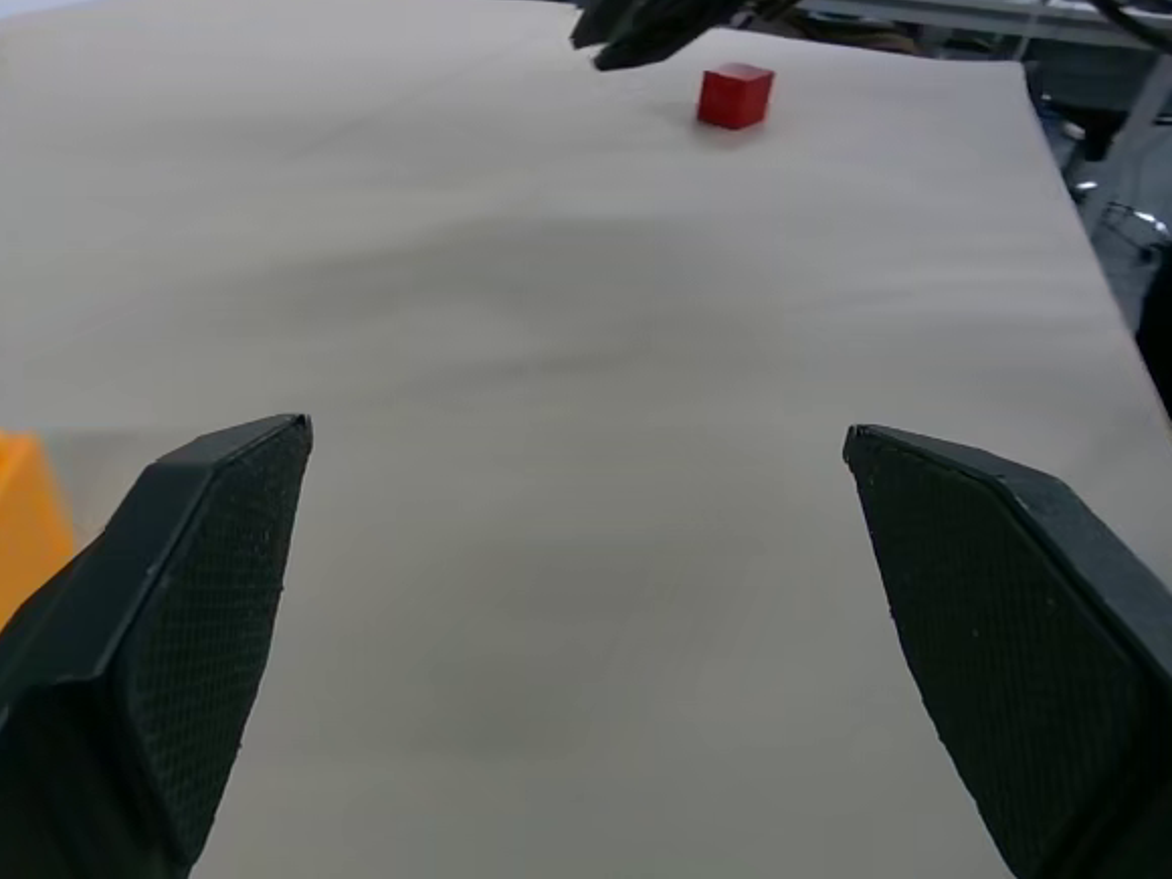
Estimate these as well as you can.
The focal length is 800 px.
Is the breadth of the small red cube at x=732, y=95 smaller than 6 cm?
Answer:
yes
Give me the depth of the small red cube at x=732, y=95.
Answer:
48.1 cm
